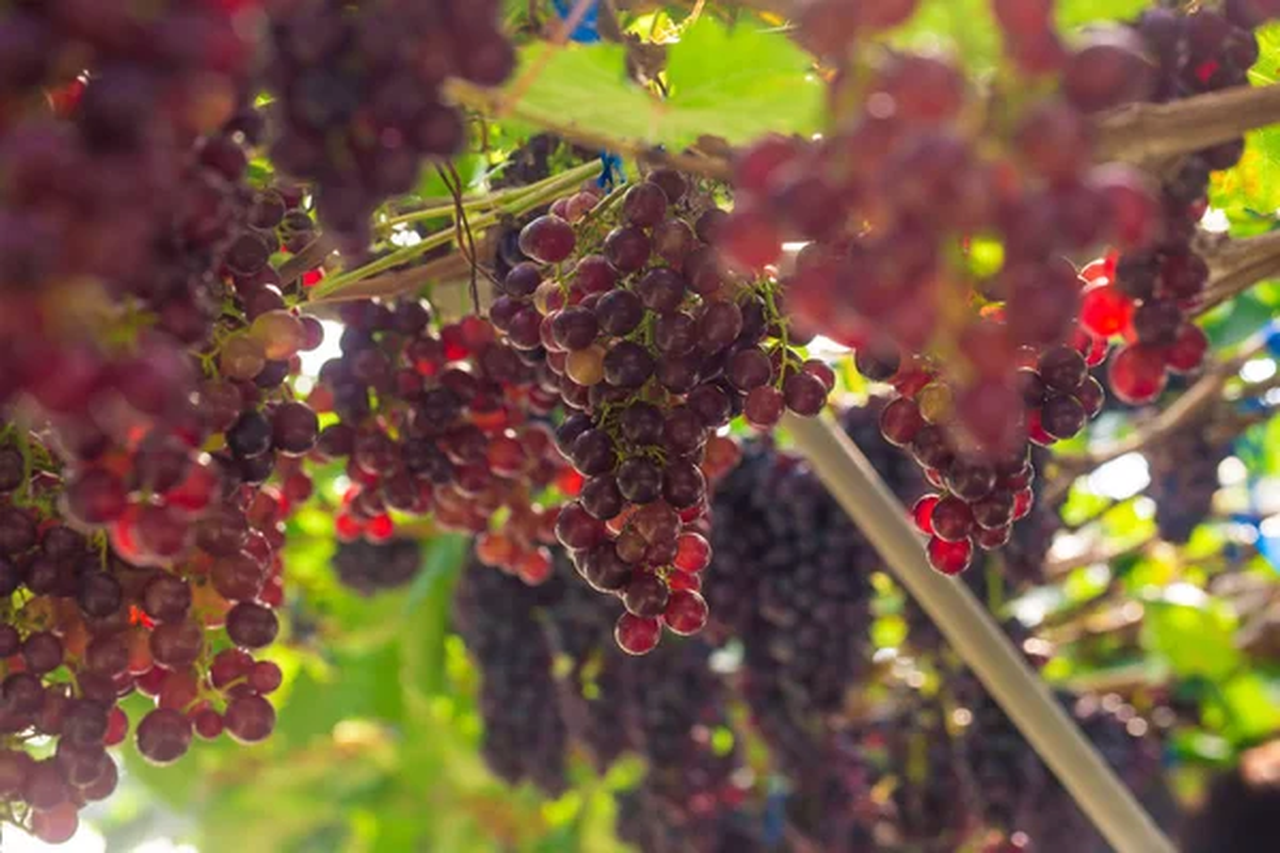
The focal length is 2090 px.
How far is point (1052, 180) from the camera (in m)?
0.569
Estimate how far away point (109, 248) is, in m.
0.538
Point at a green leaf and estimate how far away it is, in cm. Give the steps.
Position in the image: (696, 84)
Endpoints: (523, 92), (820, 86)
Size in pixels = √((820 − 523)² + (92 − 86)²) = 297 px
Real size ≈ 10.6 cm
Depth = focal length × real size ÷ size in pixels = 2090 × 10.6 ÷ 297 = 74.6 cm
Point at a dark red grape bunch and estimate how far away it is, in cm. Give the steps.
Position in the image: (649, 380)
Endpoints: (636, 184), (658, 640)
Size in pixels = √((658 − 636)² + (640 − 184)²) = 457 px
Real size ≈ 19.2 cm
Depth = focal length × real size ÷ size in pixels = 2090 × 19.2 ÷ 457 = 87.8 cm
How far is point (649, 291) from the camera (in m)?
0.856
